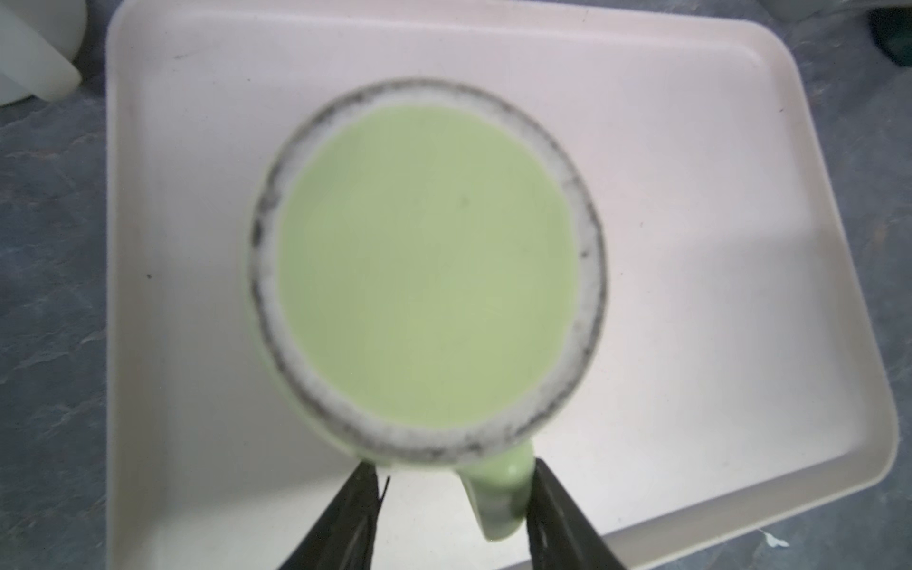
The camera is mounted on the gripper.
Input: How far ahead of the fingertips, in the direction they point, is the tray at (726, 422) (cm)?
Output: around 6 centimeters
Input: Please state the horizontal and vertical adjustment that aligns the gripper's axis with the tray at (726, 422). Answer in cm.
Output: 15 centimeters to the right, then 5 centimeters down
